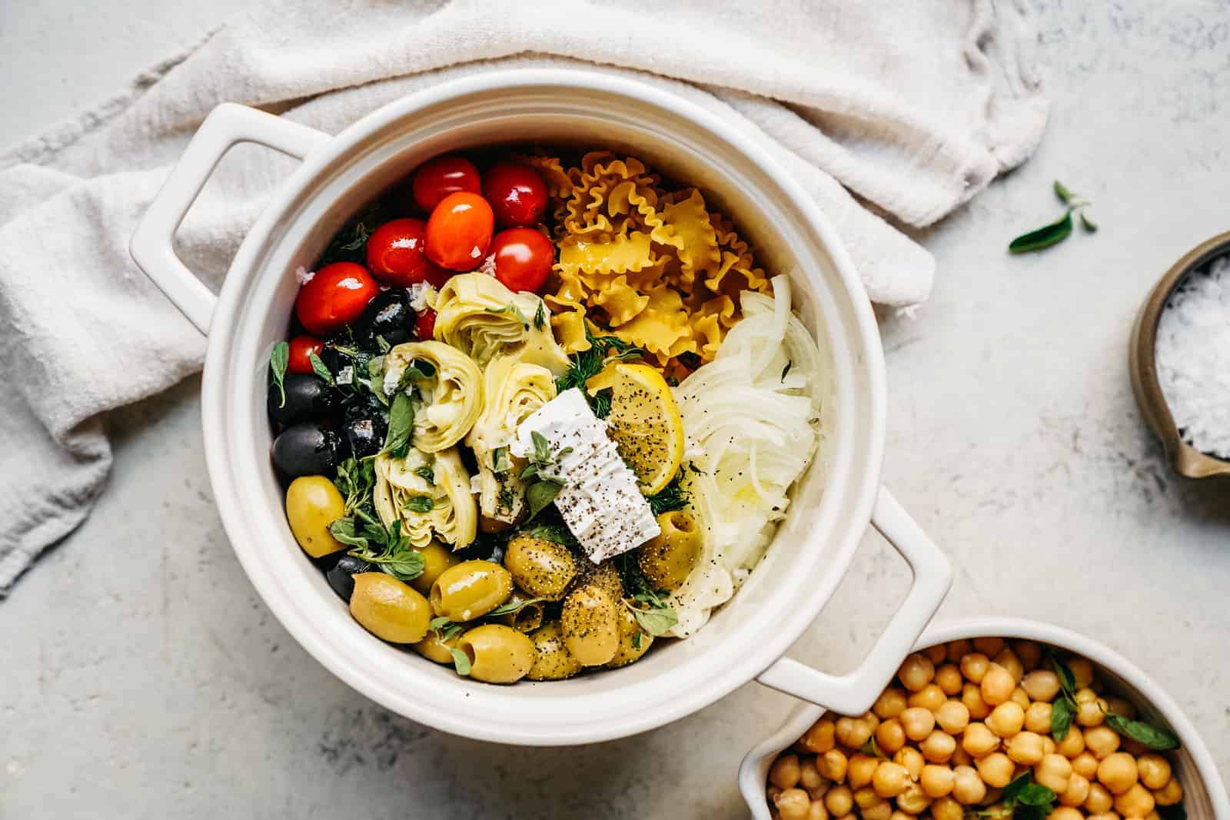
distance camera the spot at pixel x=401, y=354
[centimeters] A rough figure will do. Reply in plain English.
The camera is separated from the spot at pixel x=401, y=354 by 53 centimeters.
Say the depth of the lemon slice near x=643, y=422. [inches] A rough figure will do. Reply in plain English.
The z-distance from the camera to the lemon slice near x=643, y=422 is 21 inches.
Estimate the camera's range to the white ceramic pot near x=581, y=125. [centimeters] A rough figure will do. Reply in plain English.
The distance from the camera to the white ceramic pot near x=581, y=125 is 53 centimeters.
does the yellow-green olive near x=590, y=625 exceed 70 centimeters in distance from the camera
No.
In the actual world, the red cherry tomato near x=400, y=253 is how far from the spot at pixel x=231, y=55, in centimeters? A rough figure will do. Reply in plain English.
The straight-line distance between the red cherry tomato near x=400, y=253 and the spot at pixel x=231, y=55 is 12 centimeters.
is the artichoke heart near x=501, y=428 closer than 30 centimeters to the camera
No.
